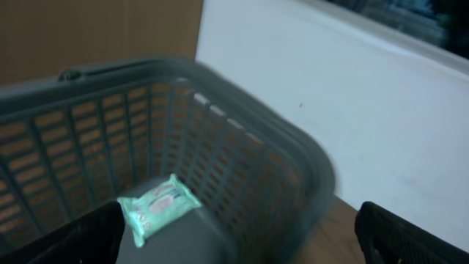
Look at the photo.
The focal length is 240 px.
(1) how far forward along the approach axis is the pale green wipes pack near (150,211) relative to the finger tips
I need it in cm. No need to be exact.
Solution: 22 cm forward.
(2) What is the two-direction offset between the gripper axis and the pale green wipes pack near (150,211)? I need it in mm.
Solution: The gripper should go 141 mm left and 217 mm down.
